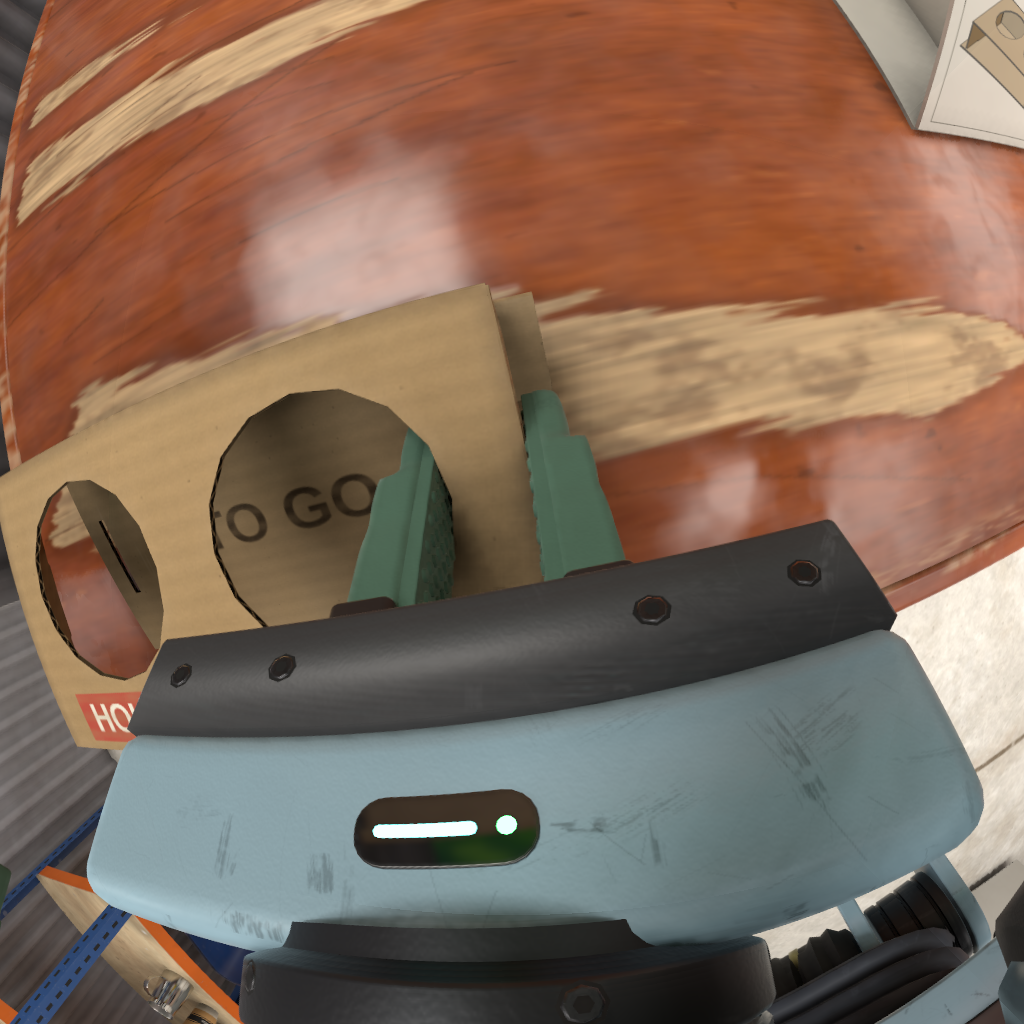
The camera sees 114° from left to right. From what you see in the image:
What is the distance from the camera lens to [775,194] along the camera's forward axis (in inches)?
7.45

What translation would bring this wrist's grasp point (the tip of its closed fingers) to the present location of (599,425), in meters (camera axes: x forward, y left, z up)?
(0.059, -0.043, 0.012)

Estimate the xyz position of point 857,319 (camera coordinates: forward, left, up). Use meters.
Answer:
(0.196, -0.166, 0.092)

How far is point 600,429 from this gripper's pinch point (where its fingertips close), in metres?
0.07

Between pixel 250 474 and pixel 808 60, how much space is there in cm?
36.3

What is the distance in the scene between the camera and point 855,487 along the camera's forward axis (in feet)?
0.68

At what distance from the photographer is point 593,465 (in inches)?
4.25

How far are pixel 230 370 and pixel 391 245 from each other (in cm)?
11.4

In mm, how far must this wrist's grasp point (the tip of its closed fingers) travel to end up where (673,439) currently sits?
95

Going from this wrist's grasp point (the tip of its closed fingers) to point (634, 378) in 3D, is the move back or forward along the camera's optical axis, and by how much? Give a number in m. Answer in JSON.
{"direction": "forward", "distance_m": 0.055}

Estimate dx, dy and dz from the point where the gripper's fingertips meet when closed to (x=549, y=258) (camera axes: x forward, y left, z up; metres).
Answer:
(0.049, -0.023, 0.084)

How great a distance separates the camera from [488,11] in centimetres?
17.9

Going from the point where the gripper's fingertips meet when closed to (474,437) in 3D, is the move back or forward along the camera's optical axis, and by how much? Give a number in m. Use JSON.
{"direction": "back", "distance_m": 0.027}

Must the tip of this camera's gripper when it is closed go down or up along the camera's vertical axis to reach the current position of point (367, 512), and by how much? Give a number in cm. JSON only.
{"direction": "down", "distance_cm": 2.4}

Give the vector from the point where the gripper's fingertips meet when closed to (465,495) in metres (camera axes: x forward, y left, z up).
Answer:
(-0.025, 0.005, -0.020)

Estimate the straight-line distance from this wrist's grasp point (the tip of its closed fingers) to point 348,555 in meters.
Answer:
0.10

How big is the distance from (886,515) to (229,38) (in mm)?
463

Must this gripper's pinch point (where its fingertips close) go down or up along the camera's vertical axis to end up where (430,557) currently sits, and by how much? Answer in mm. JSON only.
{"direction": "down", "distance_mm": 33}

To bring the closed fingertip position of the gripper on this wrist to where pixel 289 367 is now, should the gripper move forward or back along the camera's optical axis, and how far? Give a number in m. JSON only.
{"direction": "back", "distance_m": 0.028}

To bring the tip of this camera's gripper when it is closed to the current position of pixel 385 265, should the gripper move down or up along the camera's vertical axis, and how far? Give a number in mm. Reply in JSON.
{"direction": "up", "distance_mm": 85}
